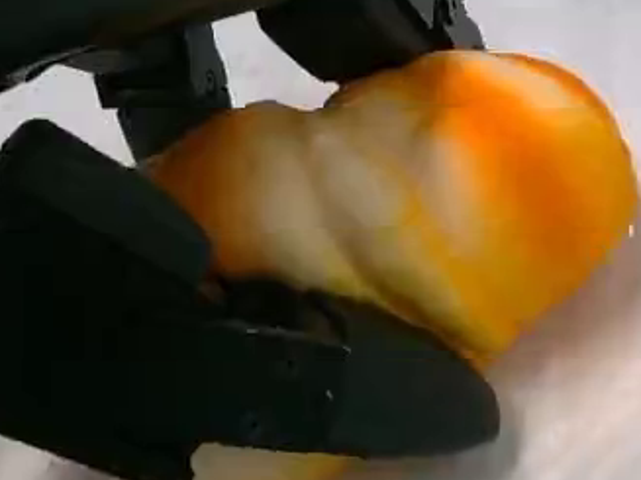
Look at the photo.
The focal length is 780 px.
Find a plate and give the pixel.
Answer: This image doesn't seem to have a plate in it.
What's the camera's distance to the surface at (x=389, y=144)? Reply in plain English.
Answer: Looks like 11.7 cm.
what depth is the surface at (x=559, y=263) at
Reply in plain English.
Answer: 12.3 cm or so.
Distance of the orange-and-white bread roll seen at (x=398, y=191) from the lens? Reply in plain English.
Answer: It's roughly 11.4 cm from the lens.
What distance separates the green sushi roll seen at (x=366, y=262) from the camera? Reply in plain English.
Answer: I can't see the green sushi roll here.
